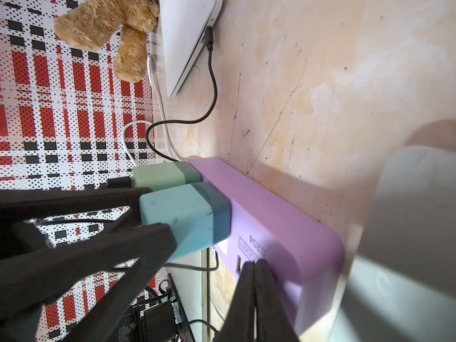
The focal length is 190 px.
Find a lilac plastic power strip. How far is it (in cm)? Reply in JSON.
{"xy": [276, 233], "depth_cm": 9.2}
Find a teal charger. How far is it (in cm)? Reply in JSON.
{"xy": [190, 206], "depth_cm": 11.0}
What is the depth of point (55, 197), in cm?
10.2
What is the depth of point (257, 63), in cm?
14.2
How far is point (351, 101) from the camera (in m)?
0.088
